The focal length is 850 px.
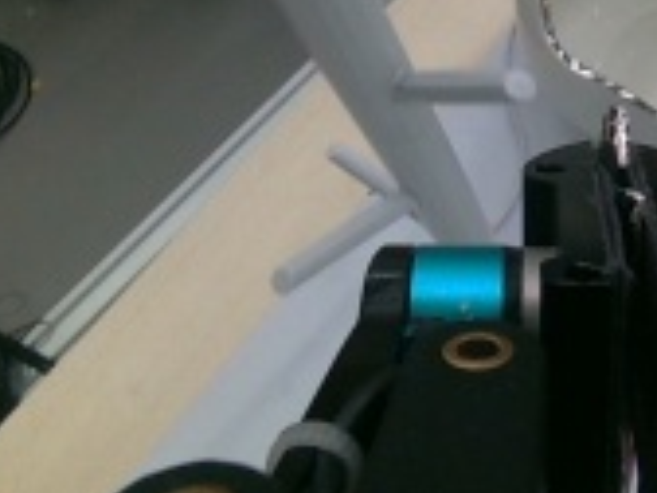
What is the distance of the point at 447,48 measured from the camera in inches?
17.90

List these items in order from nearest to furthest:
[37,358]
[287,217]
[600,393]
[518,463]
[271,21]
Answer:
[518,463]
[600,393]
[287,217]
[37,358]
[271,21]

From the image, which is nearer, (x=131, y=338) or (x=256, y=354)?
(x=256, y=354)

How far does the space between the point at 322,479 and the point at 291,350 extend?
13.23 inches

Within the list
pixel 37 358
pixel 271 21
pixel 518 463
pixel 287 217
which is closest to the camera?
pixel 518 463

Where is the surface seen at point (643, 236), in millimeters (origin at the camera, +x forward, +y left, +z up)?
(88, -34, 1)

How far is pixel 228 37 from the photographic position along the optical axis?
1.375 m

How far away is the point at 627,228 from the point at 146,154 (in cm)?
128.6

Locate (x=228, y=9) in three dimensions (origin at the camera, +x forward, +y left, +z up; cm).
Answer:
(139.9, 15.4, 37.8)

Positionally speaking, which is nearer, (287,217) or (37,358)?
(287,217)

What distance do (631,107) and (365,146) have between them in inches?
6.63

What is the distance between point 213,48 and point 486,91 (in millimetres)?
1253

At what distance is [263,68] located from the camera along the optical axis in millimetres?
1331

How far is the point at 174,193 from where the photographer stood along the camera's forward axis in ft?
4.253

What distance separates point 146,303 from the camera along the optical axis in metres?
0.457

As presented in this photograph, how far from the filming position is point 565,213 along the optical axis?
3.66 inches

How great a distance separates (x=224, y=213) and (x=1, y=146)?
1073 mm

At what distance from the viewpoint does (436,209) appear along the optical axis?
0.847 feet

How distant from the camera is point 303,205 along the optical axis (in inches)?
17.34

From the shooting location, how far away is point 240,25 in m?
1.377

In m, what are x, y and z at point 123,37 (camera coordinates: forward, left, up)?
(1.444, 0.319, 0.337)

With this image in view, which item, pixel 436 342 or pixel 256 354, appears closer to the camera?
pixel 436 342

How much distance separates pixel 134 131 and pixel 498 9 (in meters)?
0.983
